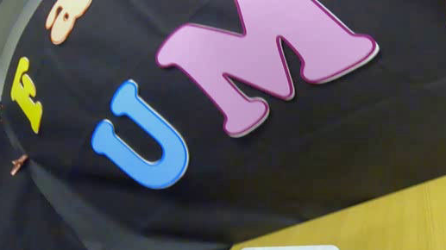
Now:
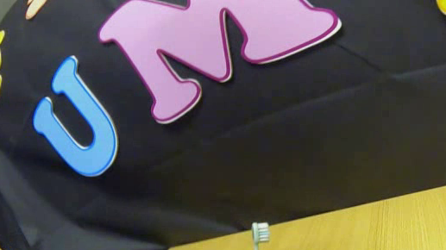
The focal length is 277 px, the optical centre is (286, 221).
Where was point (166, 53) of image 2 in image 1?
[232, 76]
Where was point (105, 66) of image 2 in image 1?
[167, 88]
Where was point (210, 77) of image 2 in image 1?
[276, 95]
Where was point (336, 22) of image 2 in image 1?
[374, 46]
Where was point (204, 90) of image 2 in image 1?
[271, 107]
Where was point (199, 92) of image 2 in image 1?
[267, 109]
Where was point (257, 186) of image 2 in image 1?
[321, 182]
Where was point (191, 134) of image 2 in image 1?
[260, 143]
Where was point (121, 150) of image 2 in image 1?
[191, 162]
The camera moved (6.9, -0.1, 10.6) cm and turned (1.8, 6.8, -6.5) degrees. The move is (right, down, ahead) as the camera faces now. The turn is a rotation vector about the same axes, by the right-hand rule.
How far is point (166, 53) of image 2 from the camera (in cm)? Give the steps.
Match in image 1: (232, 76)
Lens distortion: too large to triangulate
Depth ~ 34.2 cm
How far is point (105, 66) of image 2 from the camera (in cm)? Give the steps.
Match in image 1: (167, 88)
Lens distortion: too large to triangulate
Depth ~ 36.5 cm
